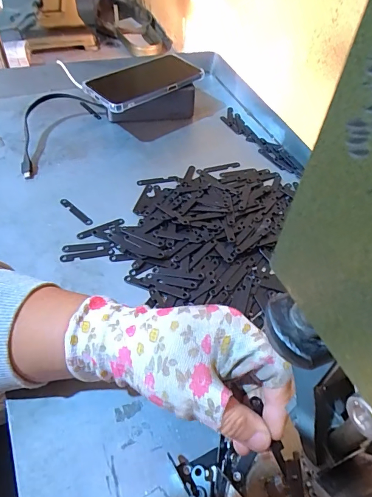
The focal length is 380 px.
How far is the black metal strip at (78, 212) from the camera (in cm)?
42.2
